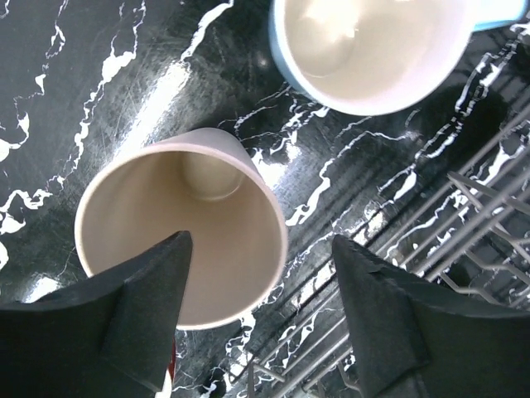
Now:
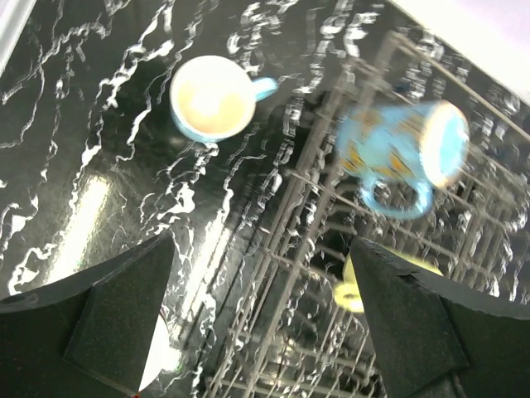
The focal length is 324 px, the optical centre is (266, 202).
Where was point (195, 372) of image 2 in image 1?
[207, 388]
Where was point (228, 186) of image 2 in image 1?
[325, 174]
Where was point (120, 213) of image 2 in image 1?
hidden
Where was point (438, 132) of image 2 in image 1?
out of view
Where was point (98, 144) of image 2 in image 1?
[132, 50]
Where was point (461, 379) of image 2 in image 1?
on the gripper
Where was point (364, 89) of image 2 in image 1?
out of view
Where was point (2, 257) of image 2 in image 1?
out of view
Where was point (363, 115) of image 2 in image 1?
out of view
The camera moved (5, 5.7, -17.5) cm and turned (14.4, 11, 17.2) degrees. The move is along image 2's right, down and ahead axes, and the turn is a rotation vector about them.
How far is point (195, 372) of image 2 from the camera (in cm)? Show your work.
Same point in image 1: (207, 388)
Lens distortion: small
Corrected for the turn = (207, 388) rotated by (-14.4, -11, -17.2) degrees = (209, 553)
Parallax in y = 553 − 372 = 181 px
Pixels from centre = 553 − 202 = 351 px
Depth = (focal length × move down − pixels from centre × move ahead) ÷ parallax = (324 × 5.7 − 351 × (-17.5)) ÷ 181 = (1846.8 − (-6142.5)) ÷ 181 = 7989.3 ÷ 181 = 44.1 cm
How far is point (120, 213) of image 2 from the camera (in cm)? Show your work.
Same point in image 1: hidden, so can't triangulate
Depth by eye ≈ 39.8 cm
